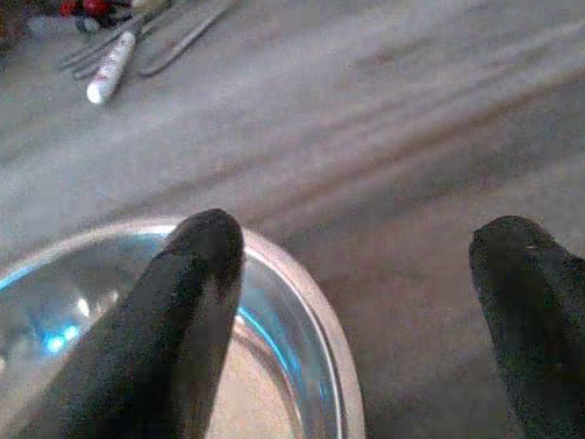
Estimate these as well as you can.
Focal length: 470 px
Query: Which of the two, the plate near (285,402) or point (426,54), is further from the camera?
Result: Point (426,54)
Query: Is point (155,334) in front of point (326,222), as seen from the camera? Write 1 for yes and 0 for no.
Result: 1
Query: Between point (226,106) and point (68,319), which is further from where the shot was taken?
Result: Point (226,106)
